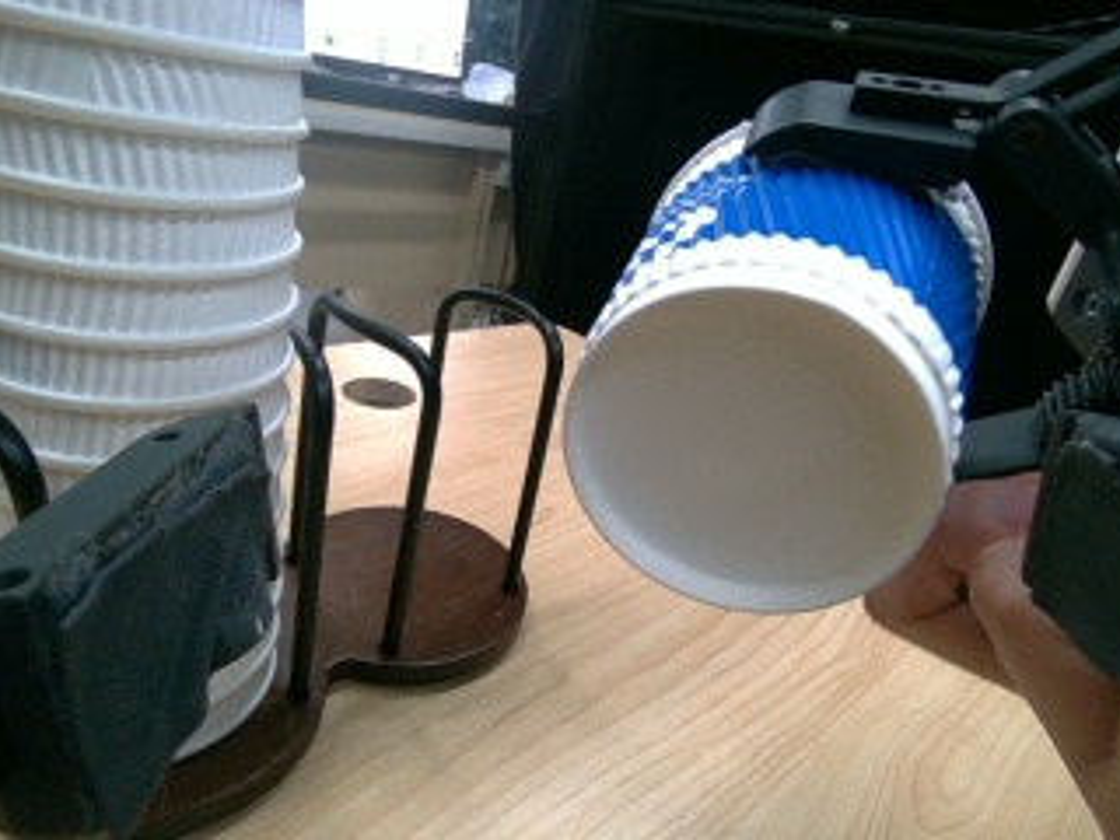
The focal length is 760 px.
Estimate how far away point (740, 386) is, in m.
0.103
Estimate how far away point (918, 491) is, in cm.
10.2
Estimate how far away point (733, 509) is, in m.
0.112
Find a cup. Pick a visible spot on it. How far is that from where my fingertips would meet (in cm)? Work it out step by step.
Where the fingertips would meet: at (639, 463), depth ~ 11.2 cm
Cup: at (764, 404), depth ~ 10.3 cm
Forward = object depth - fingertip depth = 10.3 - 11.2 = -0.9 cm
Right of the fingertips ~ 1.6 cm
Down from the fingertips ~ -0.9 cm
Total distance = sqrt(forward**2 + right**2 + down**2) = sqrt((-0.9)**2 + 1.6**2 + (-0.9)**2) = 2.0 cm
